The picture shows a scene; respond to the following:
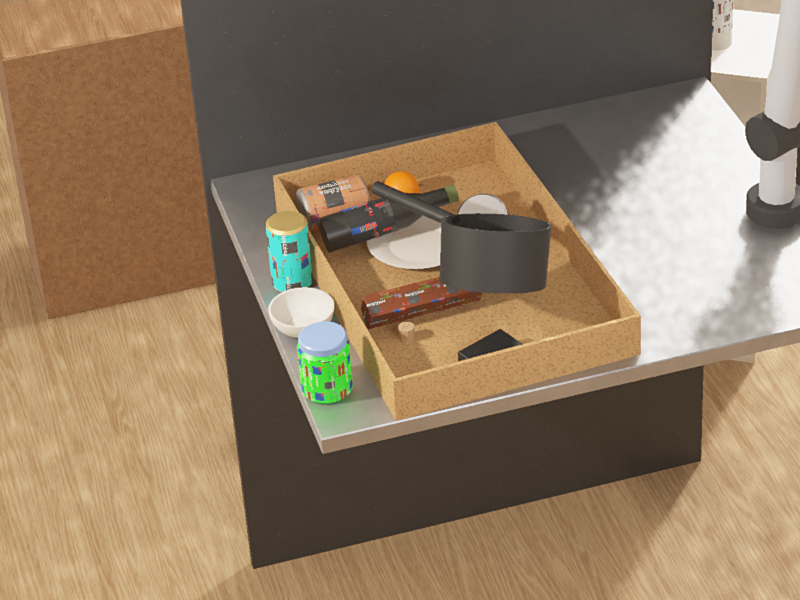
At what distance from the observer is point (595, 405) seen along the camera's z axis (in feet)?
15.354

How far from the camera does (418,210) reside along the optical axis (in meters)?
3.757

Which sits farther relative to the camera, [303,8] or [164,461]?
[164,461]

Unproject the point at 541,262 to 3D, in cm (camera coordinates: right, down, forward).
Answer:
(21.5, -5.7, 363.4)

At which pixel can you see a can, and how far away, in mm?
[289,251], 3788 mm

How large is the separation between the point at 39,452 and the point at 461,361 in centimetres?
167.9

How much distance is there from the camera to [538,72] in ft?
13.755

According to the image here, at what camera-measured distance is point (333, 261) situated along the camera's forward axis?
3902 mm

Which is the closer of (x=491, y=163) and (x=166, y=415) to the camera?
(x=491, y=163)

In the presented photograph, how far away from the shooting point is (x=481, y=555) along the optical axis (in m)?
4.661

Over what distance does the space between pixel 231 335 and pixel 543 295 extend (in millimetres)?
756

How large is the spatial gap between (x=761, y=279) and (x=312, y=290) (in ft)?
2.346

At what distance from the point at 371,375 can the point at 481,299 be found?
0.834 feet

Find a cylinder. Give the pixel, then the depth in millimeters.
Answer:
(406, 332), 3701 millimeters

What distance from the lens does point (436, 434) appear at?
15.103 feet

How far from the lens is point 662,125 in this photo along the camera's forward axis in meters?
4.180

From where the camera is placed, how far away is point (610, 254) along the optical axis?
388.0 centimetres

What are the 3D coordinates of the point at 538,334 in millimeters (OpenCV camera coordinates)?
(216, 54, 3715)

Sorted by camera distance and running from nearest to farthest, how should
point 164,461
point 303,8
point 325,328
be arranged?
point 325,328 < point 303,8 < point 164,461
